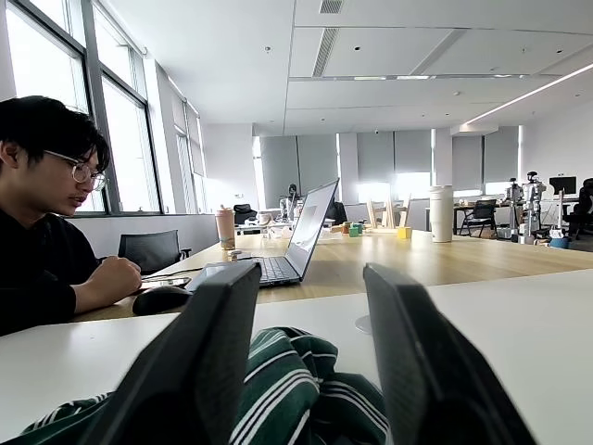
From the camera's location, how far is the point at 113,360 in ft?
0.972

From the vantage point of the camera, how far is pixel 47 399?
9.18 inches

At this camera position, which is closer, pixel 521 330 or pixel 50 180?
pixel 521 330

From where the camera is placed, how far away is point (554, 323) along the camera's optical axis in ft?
0.972

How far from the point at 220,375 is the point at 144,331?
0.363 m

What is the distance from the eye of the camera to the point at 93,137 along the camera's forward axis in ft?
1.958

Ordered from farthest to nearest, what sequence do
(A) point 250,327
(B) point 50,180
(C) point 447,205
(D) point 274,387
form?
(C) point 447,205, (B) point 50,180, (D) point 274,387, (A) point 250,327

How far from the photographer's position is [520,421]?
4.7 centimetres

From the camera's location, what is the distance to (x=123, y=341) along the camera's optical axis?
33.9 centimetres

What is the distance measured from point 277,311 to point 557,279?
442mm

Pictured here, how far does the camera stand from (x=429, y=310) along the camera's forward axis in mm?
67

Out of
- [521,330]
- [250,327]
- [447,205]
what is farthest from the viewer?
[447,205]

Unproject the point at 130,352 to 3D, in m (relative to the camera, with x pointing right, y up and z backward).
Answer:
(-0.192, -0.123, -0.312)

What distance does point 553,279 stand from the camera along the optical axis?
1.452 ft

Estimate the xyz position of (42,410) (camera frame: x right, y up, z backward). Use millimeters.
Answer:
(-207, -133, -218)

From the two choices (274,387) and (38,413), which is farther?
(38,413)

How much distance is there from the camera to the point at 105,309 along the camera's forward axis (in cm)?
53.0

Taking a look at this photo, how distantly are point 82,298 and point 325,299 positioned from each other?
0.429 m

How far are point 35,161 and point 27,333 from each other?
13.43 inches

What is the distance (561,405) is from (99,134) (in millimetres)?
828

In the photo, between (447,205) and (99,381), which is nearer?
(99,381)

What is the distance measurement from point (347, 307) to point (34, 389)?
13.24 inches

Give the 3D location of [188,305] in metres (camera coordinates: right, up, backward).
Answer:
(-0.028, -0.015, -0.068)
